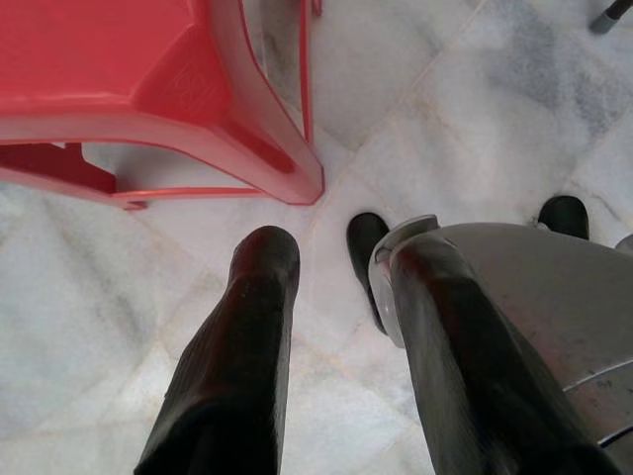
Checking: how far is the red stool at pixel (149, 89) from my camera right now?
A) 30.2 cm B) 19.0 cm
B
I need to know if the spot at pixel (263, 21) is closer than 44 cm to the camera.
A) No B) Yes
A
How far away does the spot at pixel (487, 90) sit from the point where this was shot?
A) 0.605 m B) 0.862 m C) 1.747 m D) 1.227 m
A
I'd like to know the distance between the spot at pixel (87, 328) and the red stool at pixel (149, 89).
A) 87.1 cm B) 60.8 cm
B
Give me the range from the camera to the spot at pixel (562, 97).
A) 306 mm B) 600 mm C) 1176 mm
B
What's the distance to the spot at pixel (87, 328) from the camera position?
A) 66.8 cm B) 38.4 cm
A
